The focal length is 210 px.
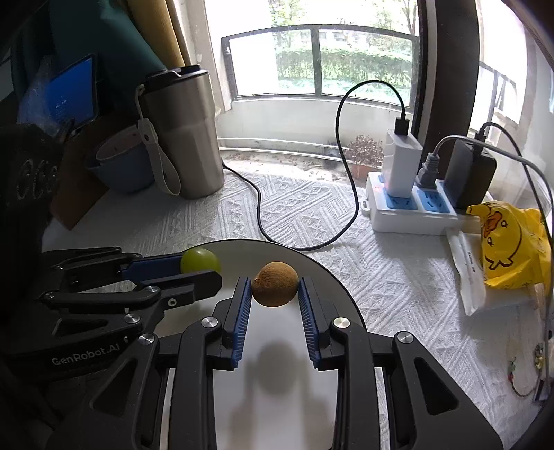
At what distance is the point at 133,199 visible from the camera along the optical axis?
282 mm

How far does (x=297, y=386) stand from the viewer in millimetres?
105

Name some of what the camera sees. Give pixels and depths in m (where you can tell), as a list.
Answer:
- round brown fruit (275,288): 0.112 m
- blue bowl (119,165): 0.230 m
- steel tumbler (185,132): 0.196 m
- green fruit (200,260): 0.142 m
- yellow bag (509,249)
- power strip (408,211): 0.173 m

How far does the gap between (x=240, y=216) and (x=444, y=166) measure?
0.816 feet

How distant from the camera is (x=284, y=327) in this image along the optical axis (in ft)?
0.448

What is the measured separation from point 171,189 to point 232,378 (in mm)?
214

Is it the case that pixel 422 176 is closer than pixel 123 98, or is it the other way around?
pixel 422 176

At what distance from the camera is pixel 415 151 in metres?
0.149

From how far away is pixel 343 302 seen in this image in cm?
12.4

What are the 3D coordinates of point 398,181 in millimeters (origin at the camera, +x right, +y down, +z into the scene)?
(119, -43, 177)

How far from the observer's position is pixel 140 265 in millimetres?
125

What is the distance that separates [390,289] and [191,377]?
157 millimetres

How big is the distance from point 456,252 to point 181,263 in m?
0.238

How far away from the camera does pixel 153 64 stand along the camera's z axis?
0.176 meters

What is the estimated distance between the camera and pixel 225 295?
0.520ft

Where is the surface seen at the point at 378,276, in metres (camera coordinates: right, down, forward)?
(0.088, 0.042, 0.161)

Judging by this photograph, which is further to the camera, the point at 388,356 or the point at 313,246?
the point at 313,246

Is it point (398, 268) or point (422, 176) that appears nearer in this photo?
point (398, 268)
